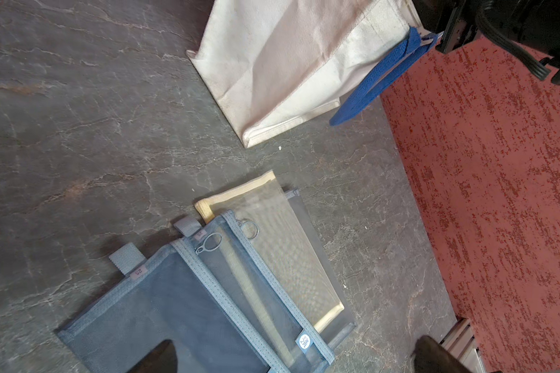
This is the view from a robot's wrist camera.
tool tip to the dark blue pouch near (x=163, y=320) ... 8.0 inches
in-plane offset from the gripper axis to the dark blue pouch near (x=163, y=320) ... left: 5.2 inches, then down: 4.3 inches
